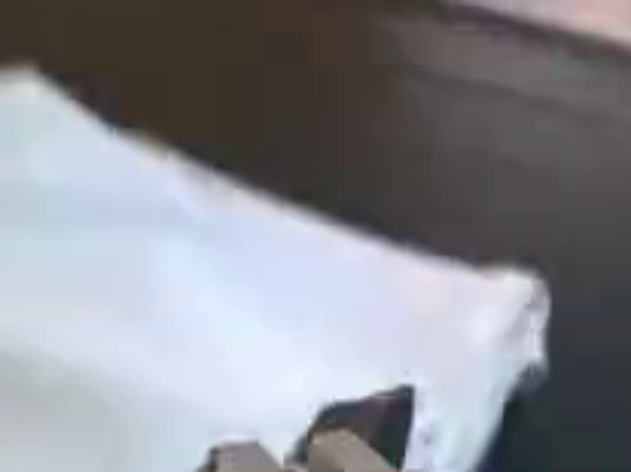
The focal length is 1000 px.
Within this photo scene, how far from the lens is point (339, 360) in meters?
0.29

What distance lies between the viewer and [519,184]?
421mm

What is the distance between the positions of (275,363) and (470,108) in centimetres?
24.4

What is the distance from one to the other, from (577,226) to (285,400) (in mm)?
169

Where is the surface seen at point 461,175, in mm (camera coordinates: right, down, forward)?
(63, -26, 427)

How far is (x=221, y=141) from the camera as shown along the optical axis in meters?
0.44

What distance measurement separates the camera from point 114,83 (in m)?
0.49

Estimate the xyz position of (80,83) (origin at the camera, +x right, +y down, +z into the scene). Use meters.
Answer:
(-0.104, -0.071, 0.491)

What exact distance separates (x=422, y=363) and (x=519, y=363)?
1.17 inches

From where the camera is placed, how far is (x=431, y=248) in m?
0.37

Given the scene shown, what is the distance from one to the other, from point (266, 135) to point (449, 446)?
0.22 meters

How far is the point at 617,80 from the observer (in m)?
0.53

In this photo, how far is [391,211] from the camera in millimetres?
398

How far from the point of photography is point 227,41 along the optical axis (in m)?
0.55

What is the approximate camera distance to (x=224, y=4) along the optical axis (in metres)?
0.60

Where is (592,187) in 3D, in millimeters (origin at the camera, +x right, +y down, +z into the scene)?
(120, -21, 421)
